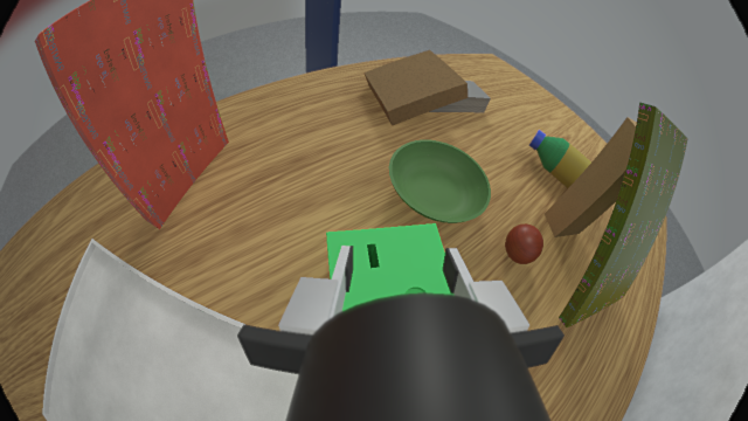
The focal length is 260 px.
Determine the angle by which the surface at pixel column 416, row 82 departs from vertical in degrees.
67 degrees
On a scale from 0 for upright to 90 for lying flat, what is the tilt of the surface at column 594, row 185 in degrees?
0 degrees
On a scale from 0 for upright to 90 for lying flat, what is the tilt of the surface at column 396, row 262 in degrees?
90 degrees
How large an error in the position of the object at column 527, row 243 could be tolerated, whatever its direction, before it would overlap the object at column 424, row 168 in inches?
1.3 in
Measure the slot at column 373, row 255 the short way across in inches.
0.2 in
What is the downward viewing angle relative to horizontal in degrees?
55 degrees
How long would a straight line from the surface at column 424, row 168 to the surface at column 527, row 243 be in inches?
5.4 in
